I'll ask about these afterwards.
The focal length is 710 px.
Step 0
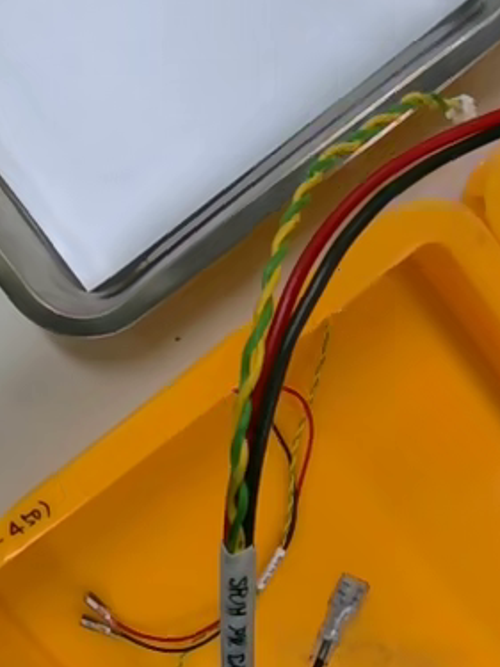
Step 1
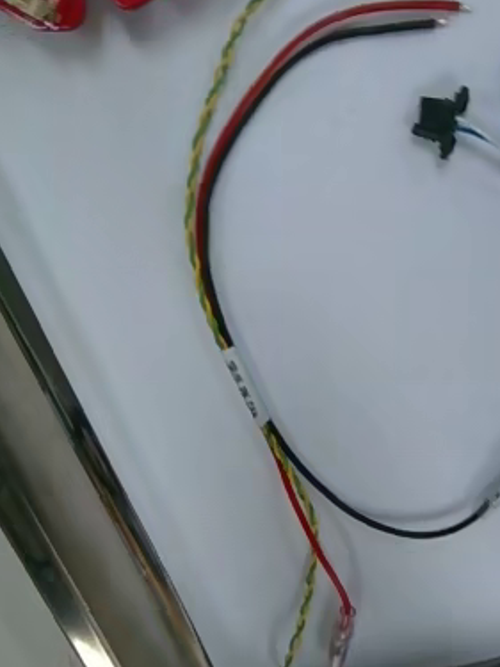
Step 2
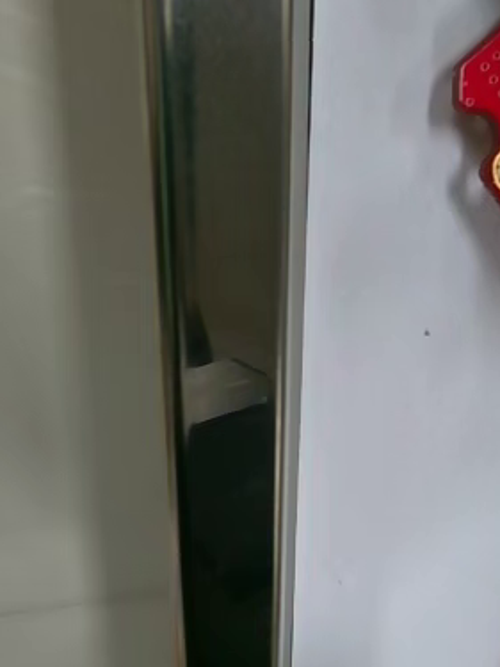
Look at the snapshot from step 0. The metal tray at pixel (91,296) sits 12.4 inches from the camera.
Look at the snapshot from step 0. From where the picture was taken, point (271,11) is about 11.9 inches away.
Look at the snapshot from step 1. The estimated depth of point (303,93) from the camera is 6.6 inches.
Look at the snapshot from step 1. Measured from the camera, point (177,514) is 8.1 inches away.
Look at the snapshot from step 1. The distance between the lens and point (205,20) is 6.6 inches.
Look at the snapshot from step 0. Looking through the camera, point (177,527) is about 13.3 inches away.
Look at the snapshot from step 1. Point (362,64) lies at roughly 6.5 inches from the camera.
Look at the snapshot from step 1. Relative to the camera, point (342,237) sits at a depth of 7.0 inches.
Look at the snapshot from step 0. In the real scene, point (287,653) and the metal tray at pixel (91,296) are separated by 7.9 inches, point to point.
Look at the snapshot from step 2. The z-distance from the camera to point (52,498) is 4.5 inches.
